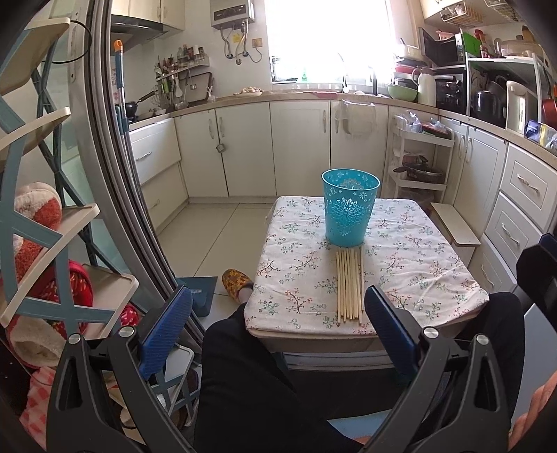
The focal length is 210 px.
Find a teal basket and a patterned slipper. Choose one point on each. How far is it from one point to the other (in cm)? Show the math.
Teal basket: at (351, 191), depth: about 40.8 cm
Patterned slipper: at (235, 280), depth: about 91.6 cm
Offset in the image plane: about 45.6 cm
Depth offset = 91.6 - 40.8 = 50.8 cm
Total distance = sqrt(offset in the image plane^2 + depth offset^2) = sqrt(45.6^2 + 50.8^2) = 68.3 cm
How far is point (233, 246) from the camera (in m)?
1.23
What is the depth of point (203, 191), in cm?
161.0
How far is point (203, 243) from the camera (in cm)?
127.3
